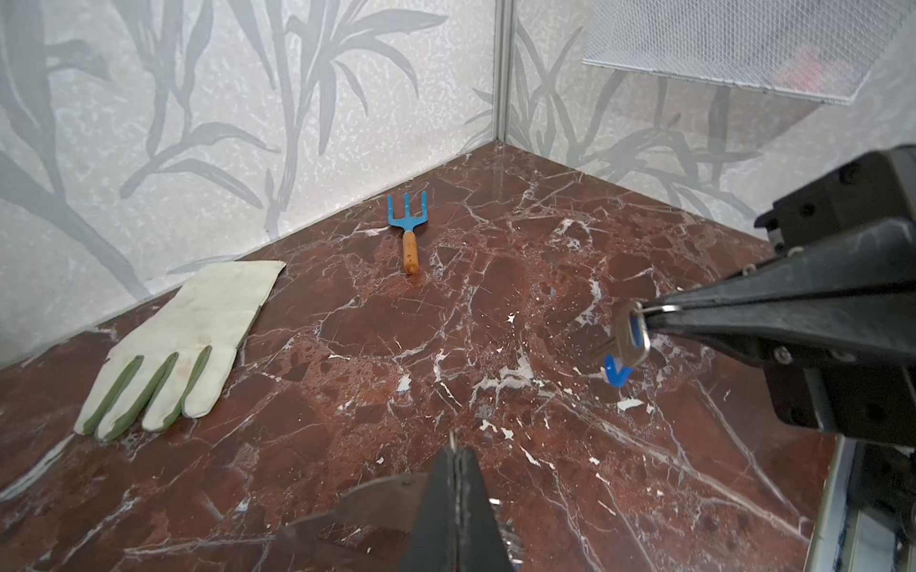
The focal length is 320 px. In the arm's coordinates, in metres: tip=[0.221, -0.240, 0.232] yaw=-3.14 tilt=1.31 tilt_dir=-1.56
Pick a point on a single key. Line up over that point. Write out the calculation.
Single key: at (632, 341)
Spot straight below the gripper: below the image
Offset right in the image ~ 0.074 m
Offset up in the image ~ 0.049 m
Image right, in the arm's axes = (cos(yaw), sin(yaw)) = (cos(-3.14), sin(-3.14)) = (-1.000, -0.002)
Image up, in the arm's axes = (-sin(yaw), cos(yaw)) = (0.002, -1.000)
Move = offset right * image right + offset up * image up = 0.074 * (-1.000, -0.002) + 0.049 * (0.002, -1.000) = (-0.074, -0.049) m
Target = tip + move = (0.221, -0.240) + (-0.074, -0.049) = (0.147, -0.289) m
Distance to move = sqrt((-0.074)**2 + (-0.049)**2) = 0.089 m
Already lined up (within 0.02 m)? 0.089 >= 0.02, so no
